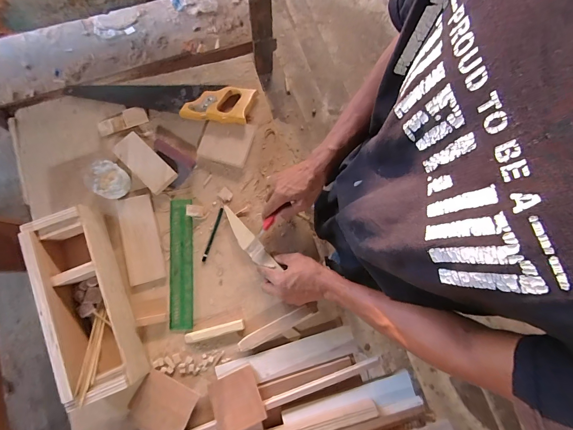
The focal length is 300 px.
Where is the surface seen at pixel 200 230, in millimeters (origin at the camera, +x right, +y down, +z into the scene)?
(-173, 32, 606)

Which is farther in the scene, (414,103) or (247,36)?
(247,36)

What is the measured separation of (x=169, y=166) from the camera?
619mm

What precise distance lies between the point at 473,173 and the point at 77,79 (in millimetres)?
1947

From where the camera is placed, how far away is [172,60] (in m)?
1.33

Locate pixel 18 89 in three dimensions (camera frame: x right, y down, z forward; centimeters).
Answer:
(-138.4, -64.6, 155.5)

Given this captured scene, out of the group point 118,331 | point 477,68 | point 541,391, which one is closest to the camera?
point 477,68

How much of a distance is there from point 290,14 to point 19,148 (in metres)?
1.46

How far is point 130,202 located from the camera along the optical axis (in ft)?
1.99

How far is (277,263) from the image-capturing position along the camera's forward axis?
0.56 m

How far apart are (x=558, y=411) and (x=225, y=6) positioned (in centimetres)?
198.4

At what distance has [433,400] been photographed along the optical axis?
1.28m

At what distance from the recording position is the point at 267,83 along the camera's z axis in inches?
59.30

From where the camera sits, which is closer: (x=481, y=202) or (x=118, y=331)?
(x=481, y=202)

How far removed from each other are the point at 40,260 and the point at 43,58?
1557 mm

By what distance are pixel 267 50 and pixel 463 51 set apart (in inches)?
51.62

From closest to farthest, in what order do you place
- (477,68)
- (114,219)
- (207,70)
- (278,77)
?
(477,68)
(114,219)
(207,70)
(278,77)

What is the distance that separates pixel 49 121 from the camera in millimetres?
645

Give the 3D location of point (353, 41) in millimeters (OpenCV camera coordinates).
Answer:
(338, -882, 1530)

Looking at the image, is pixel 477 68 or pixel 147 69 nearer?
pixel 477 68

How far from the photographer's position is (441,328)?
14.95 inches

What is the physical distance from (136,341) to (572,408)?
56.8 cm

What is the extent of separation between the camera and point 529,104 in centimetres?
18.7
